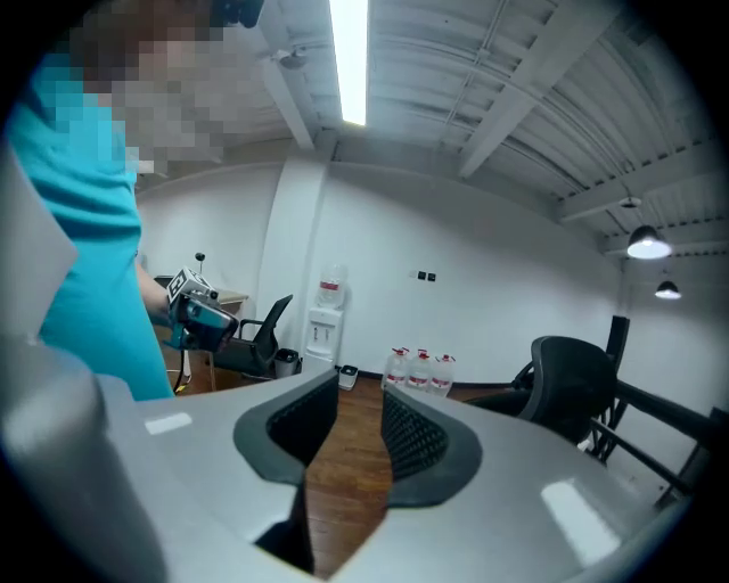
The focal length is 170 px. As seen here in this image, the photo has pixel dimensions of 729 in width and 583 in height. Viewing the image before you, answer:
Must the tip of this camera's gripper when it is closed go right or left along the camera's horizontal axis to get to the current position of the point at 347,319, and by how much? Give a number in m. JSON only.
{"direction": "left", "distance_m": 0.173}

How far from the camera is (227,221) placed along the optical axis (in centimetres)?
224.7

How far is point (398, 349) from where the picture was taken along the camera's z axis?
2.173 m

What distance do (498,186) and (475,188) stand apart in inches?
17.64

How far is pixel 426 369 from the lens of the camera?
1.885 metres

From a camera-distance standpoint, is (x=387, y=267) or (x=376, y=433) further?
(x=387, y=267)

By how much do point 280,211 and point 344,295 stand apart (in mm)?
1415

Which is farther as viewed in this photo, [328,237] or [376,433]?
[328,237]

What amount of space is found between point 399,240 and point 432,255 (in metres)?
0.465

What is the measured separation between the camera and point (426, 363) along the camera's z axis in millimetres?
1901

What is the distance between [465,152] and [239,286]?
12.095 ft

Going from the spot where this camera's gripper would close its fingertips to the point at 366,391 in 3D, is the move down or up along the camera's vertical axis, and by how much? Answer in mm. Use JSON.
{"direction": "down", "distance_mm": 1129}

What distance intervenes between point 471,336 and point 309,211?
106.49 inches

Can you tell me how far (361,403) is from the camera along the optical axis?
5.201 ft

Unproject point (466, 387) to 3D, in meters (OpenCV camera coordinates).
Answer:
(1.495, 1.431, 2.065)

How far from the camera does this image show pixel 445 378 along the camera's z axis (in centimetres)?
184.9

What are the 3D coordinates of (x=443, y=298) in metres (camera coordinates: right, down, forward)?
(1.052, 0.143, 2.110)

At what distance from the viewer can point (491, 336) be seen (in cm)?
204.2

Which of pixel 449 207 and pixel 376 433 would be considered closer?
pixel 376 433

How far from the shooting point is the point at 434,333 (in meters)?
2.136

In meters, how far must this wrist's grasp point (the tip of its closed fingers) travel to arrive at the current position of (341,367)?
2.330

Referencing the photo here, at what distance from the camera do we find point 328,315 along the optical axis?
1948 millimetres

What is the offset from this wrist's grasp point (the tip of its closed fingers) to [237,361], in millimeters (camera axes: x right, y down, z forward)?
(-1151, 635, 1239)

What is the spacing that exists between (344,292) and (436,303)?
1192mm

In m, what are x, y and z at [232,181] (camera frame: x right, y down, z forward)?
(-2.142, -1.768, 2.226)
